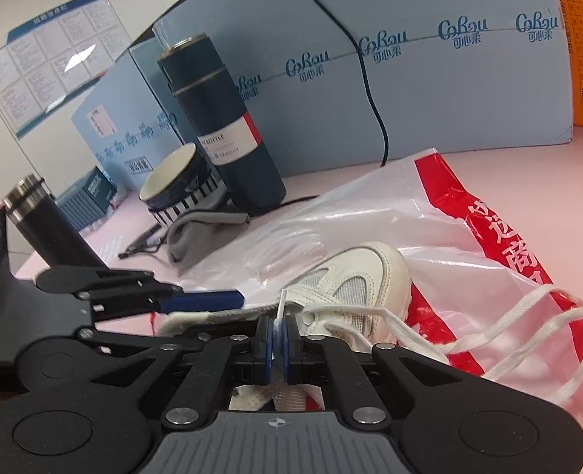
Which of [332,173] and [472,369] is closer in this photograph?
[472,369]

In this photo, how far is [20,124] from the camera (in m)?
1.430

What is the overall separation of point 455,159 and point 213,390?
35.3 centimetres

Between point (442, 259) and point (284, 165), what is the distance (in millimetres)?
273

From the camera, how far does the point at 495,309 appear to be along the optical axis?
0.166 metres

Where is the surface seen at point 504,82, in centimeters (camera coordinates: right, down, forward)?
(22.6, -16.3, 24.9)

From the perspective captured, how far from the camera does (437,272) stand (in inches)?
8.03

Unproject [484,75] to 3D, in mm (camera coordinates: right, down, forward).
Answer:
(202, -168, 254)

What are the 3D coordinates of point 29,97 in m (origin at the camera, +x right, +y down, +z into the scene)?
(-1.750, -0.974, 1.441)

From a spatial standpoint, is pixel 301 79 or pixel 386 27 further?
pixel 301 79

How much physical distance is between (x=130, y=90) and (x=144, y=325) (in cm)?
39.0

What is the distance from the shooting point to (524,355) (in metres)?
0.139

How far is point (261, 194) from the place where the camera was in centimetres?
37.5

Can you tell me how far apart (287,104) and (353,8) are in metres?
0.142

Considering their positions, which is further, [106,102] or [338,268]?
[106,102]

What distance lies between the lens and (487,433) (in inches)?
1.73

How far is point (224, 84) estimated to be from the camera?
30.3cm

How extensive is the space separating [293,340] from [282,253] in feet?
0.583

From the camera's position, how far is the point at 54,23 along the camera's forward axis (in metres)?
1.438

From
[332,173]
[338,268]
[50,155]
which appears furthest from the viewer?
[50,155]

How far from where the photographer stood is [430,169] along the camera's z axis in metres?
0.266

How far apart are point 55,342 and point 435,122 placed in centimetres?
38.1

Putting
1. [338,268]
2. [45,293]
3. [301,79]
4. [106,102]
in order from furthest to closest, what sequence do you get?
[106,102] > [301,79] > [338,268] > [45,293]
